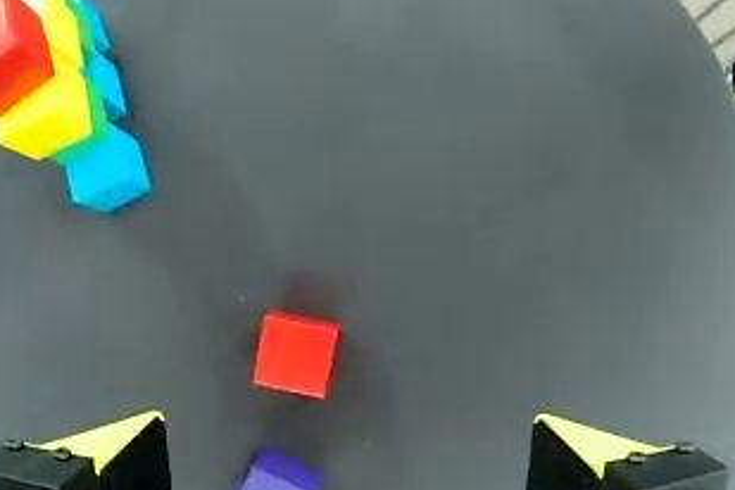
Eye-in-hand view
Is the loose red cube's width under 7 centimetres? yes
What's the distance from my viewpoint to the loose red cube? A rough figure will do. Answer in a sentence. The estimated depth of the loose red cube from the camera is 20 centimetres.
